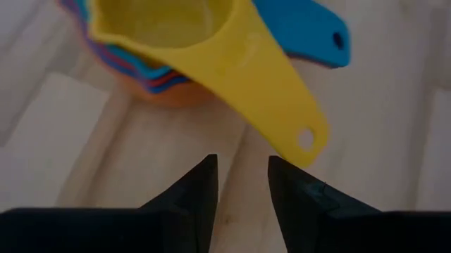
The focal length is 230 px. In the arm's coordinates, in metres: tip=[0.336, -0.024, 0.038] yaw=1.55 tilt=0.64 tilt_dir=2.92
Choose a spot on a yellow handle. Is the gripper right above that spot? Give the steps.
Yellow handle: pixel (282, 105)
Where the gripper would land: (232, 175)
Gap right in the image: about 0.011 m
Gap up in the image: about 0.023 m
Image right, in the arm's axes = (cos(yaw), sin(yaw)) = (cos(1.55), sin(1.55)) = (0.021, 1.000)
Image up, in the arm's axes = (-sin(yaw), cos(yaw)) = (-1.000, 0.021)
Move = gap right * image right + gap up * image up = 0.011 * (0.021, 1.000) + 0.023 * (-1.000, 0.021) = (-0.023, 0.011) m
Target = tip + move = (0.336, -0.024) + (-0.023, 0.011) = (0.313, -0.013) m
Distance to move = sqrt((-0.023)^2 + 0.011^2) = 0.025 m
Lined up (within 0.02 m)? 0.025 >= 0.02, so no
